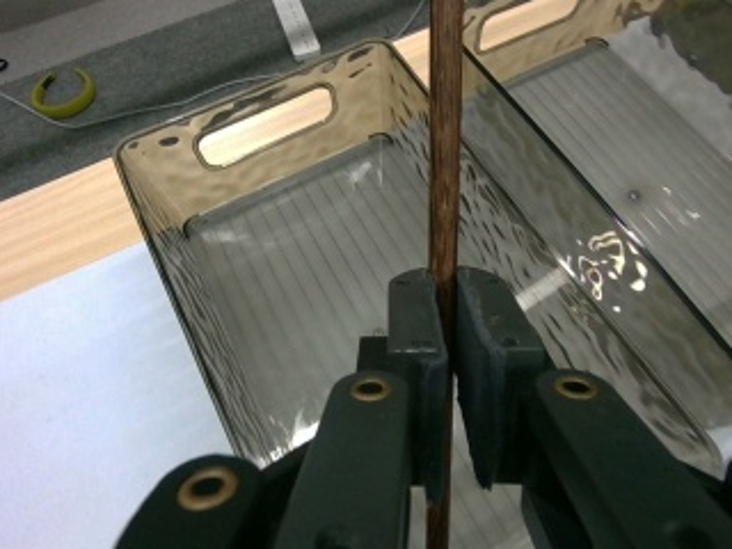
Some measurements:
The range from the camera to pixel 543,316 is 245 mm.
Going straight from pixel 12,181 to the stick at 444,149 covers 1413 mm.
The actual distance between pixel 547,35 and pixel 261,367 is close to 292 mm.
